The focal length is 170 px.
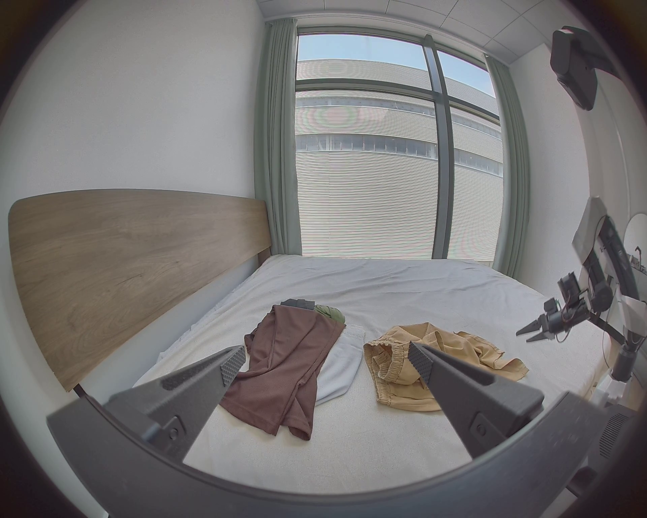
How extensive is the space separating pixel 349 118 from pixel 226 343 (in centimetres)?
183.0

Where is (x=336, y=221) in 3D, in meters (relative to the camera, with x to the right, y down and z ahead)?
(0.111, -0.342, 1.537)

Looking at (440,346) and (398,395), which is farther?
(440,346)

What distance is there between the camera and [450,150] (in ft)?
4.023

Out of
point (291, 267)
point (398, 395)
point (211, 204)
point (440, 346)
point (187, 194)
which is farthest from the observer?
point (291, 267)

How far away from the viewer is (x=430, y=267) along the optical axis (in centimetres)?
122.8

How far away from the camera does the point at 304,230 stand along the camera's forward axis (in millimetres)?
1557

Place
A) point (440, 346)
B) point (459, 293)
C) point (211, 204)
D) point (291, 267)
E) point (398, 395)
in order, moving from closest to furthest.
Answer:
point (398, 395) < point (440, 346) < point (211, 204) < point (459, 293) < point (291, 267)

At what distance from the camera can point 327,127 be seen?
134.0cm

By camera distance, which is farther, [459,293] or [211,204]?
[459,293]

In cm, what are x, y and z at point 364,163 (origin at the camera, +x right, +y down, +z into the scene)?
(35.9, -85.5, 141.3)

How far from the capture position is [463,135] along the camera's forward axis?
120.7 centimetres

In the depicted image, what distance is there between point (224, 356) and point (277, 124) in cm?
159.2

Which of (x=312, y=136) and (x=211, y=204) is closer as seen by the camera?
(x=211, y=204)

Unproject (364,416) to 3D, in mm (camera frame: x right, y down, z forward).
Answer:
(84, 327, 282)

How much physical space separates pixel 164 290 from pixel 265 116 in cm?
145.3

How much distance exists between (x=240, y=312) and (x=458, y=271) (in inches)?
56.95

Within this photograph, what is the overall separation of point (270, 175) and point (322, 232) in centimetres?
65.9

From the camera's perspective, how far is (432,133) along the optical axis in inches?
51.77

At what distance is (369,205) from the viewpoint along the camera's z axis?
4.930 ft

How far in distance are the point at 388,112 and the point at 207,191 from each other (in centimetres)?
165.9

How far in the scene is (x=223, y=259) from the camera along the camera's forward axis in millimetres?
803

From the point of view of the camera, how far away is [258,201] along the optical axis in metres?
1.250
